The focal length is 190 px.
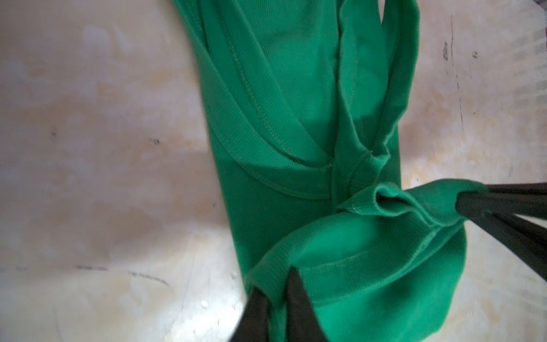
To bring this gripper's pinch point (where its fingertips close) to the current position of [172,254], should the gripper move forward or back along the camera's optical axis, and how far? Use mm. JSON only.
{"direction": "forward", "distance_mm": 26}

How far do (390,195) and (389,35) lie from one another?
0.160 meters

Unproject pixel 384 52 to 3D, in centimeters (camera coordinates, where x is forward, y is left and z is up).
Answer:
(18.3, -10.3, 10.5)

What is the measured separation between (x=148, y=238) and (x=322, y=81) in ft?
0.530

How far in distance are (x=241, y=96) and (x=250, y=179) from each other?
5.3cm

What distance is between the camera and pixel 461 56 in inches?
10.37

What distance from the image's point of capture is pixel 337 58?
0.540 ft

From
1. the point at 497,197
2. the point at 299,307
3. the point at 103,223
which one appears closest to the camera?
the point at 299,307

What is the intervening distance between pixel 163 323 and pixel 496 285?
452 millimetres

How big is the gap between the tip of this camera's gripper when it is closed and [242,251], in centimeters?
4.6

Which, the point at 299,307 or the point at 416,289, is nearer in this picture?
the point at 299,307

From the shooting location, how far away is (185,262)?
0.123 metres

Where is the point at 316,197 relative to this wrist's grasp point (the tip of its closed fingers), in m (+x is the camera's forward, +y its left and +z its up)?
(0.052, -0.031, 0.030)

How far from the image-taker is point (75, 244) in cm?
10.2

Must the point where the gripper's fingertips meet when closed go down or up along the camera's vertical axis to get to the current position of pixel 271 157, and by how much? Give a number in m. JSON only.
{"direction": "up", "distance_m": 0.059}

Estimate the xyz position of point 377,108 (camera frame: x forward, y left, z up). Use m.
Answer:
(0.178, -0.094, 0.053)

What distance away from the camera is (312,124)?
0.150m

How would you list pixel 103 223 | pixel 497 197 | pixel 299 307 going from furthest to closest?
pixel 497 197
pixel 103 223
pixel 299 307

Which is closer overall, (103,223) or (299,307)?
(299,307)

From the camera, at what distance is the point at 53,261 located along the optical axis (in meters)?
0.099

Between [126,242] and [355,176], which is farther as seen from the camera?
[355,176]

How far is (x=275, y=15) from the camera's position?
0.474 ft

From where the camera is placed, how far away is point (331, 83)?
0.159 m

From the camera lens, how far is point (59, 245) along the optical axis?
100 mm

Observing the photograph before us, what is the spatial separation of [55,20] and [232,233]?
0.147 meters

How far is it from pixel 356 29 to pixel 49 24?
212mm

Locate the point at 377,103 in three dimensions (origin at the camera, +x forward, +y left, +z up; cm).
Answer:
(17.8, -9.3, 5.7)
